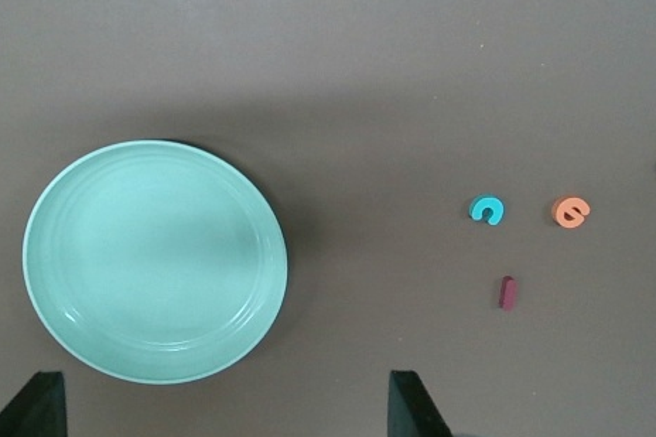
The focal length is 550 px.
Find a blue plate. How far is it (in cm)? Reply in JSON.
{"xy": [156, 253], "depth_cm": 42.9}
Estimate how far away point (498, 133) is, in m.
0.42
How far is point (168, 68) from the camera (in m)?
0.40
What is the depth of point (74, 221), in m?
0.42
